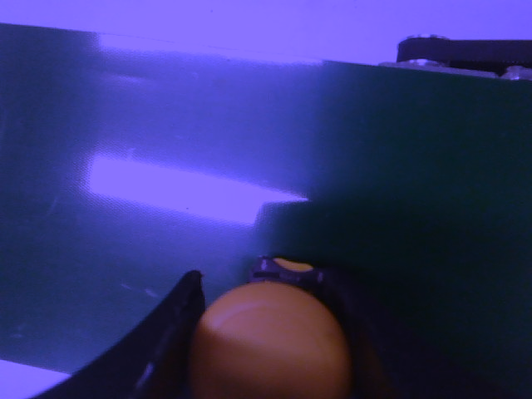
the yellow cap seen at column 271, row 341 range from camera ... 8.6 cm.
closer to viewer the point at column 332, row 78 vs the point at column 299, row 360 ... The point at column 299, row 360.
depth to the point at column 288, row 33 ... 25.0 cm.
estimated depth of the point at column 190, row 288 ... 9.9 cm.
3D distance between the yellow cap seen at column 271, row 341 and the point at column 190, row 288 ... 2.5 cm.
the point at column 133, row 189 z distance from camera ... 17.8 cm.
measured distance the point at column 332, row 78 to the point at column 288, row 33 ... 9.2 cm.
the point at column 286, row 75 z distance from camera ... 17.5 cm.
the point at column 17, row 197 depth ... 18.3 cm.
